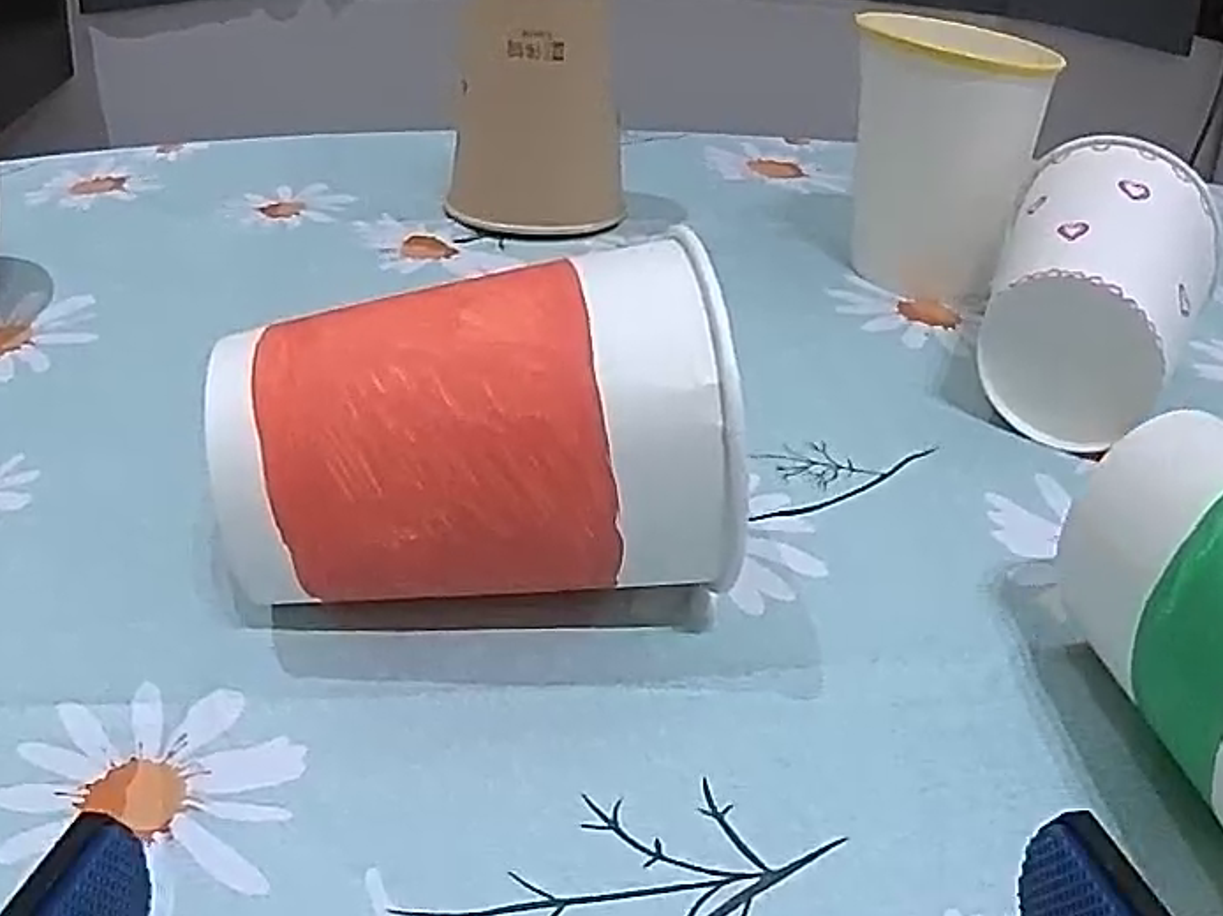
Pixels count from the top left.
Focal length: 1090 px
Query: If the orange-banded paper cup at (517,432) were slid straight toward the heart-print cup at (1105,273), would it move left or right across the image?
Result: right
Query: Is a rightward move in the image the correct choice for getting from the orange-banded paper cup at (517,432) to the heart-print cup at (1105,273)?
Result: yes
